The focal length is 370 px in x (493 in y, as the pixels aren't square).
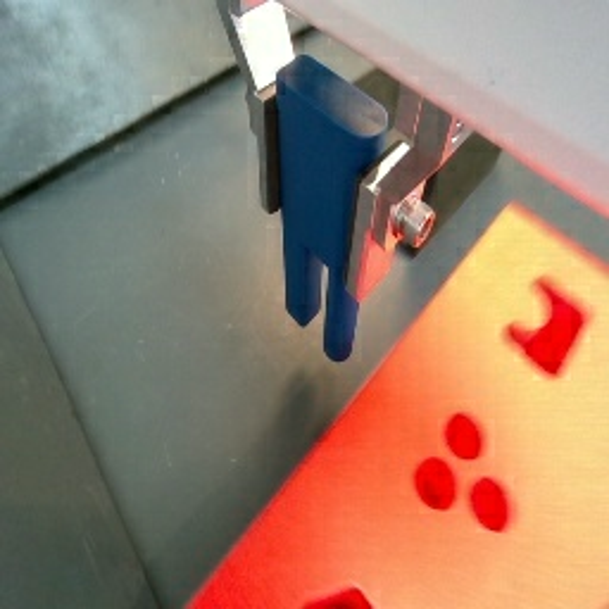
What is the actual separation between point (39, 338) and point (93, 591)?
11.9cm

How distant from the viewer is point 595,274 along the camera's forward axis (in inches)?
7.41

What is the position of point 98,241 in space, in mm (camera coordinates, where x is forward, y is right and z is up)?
(260, -140, 35)

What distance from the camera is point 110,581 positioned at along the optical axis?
148 millimetres

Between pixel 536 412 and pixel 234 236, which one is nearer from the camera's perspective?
pixel 536 412

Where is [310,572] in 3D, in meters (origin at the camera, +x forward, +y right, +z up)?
(0.125, 0.004, -0.067)

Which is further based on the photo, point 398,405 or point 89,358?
point 89,358

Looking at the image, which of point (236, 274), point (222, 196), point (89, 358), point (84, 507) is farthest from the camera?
point (222, 196)

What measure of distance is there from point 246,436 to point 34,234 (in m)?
0.195

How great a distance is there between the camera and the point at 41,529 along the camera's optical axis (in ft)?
0.476

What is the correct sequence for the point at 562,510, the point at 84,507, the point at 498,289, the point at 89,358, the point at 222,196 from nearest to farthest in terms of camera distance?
1. the point at 562,510
2. the point at 84,507
3. the point at 498,289
4. the point at 89,358
5. the point at 222,196

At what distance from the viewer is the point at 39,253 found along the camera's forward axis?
254mm

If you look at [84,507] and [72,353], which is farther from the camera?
[72,353]

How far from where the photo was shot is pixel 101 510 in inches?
6.56

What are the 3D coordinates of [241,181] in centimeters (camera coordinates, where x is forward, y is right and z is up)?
(29.2, -4.4, 7.3)

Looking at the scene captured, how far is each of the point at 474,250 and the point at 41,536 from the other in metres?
0.217

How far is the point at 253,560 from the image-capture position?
0.126 meters

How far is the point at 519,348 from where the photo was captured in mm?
167

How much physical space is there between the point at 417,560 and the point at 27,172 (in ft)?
1.039

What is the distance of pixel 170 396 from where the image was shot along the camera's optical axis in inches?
8.19

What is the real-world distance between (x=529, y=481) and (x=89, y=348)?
229 mm

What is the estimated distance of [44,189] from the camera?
11.19 inches

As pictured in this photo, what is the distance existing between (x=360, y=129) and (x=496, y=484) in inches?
4.33
